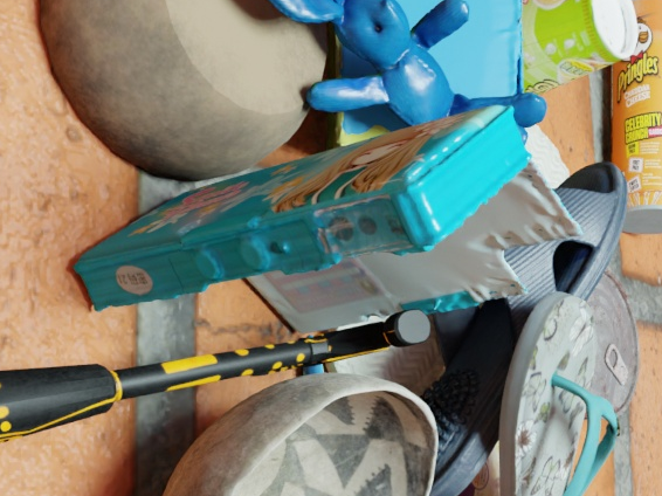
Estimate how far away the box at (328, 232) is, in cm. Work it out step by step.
Endpoints: (94, 306), (549, 187)
True span ≈ 23.6 cm
Apparent span = √((549 - 94)² + (306 - 187)²) = 470 px
Focal length ≈ 1070 px
Depth = focal length × true span / apparent span = 1070 × 23.6 / 470 = 53.7 cm
